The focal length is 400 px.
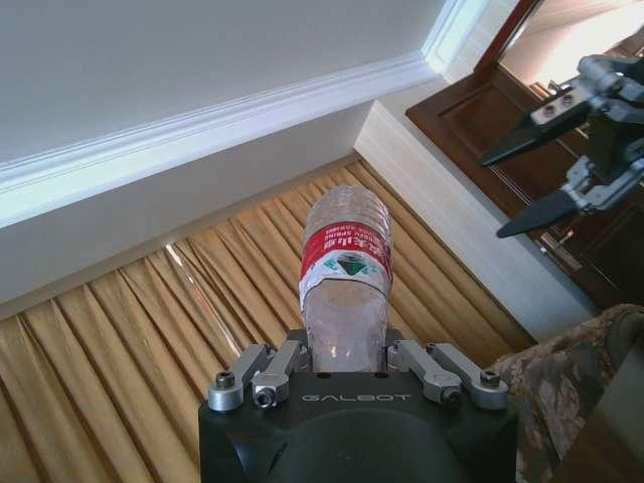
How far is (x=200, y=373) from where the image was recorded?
7.006 ft

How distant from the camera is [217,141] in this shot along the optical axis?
192.7 centimetres

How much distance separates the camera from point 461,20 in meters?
2.67

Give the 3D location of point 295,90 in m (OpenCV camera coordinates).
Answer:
(-0.160, -0.898, 2.270)

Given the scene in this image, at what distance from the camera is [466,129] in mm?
2315

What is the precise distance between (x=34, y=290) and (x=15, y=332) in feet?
1.06

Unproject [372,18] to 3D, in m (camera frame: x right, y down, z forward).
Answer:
(0.285, -1.309, 2.263)

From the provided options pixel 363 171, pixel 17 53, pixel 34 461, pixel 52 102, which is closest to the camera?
pixel 17 53

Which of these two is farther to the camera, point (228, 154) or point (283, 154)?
point (283, 154)

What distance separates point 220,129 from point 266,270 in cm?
99.1

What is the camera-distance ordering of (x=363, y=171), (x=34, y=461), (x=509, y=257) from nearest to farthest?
(x=34, y=461) → (x=509, y=257) → (x=363, y=171)

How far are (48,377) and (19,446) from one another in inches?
11.84

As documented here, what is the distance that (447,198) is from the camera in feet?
7.92

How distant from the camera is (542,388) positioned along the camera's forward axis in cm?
121.9

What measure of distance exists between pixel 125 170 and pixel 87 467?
1.36 m

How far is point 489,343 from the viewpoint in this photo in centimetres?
277.2

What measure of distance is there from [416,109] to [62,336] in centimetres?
230.3

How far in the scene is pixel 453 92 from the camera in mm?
2449

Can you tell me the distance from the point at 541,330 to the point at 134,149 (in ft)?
7.81

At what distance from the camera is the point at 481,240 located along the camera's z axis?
2.36m

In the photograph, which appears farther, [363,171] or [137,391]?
[363,171]

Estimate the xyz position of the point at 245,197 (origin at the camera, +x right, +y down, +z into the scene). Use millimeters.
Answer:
(-492, -308, 2501)

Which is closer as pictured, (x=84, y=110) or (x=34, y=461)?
(x=84, y=110)
